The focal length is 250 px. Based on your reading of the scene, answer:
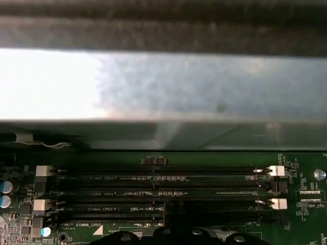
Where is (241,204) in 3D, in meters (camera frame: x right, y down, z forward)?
(0.053, 0.056, 0.166)

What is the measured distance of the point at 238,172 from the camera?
17.1cm

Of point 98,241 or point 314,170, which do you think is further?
point 314,170

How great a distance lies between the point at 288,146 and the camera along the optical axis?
0.521 ft

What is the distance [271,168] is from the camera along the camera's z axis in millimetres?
160

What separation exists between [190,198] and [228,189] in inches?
1.08

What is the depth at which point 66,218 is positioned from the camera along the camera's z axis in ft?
0.524

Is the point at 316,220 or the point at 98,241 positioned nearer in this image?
the point at 98,241

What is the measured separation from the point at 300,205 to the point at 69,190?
161 mm

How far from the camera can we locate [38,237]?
158 millimetres

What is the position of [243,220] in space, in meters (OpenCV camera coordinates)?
(0.055, 0.067, 0.165)

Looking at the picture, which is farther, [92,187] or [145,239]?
[92,187]

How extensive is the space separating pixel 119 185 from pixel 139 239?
0.067m

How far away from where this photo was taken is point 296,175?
0.175 metres

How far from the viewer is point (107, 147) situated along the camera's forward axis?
0.168 metres

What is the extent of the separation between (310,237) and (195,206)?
85mm

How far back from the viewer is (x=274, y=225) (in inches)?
6.60

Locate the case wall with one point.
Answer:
(214,90)
